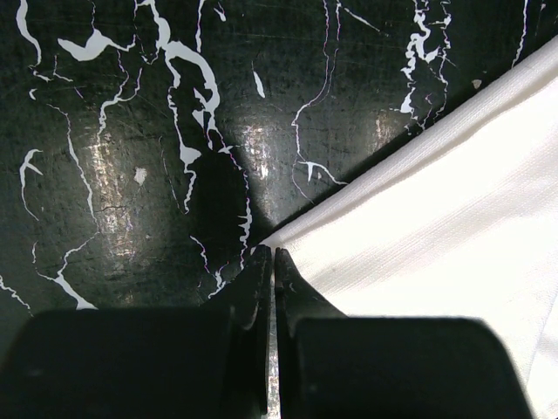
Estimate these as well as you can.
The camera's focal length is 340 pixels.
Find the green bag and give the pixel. I can't see the green bag here.
Locate a napkin with one point. (453, 201)
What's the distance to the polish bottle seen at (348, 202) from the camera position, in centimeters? I don't see the polish bottle anywhere in the frame.
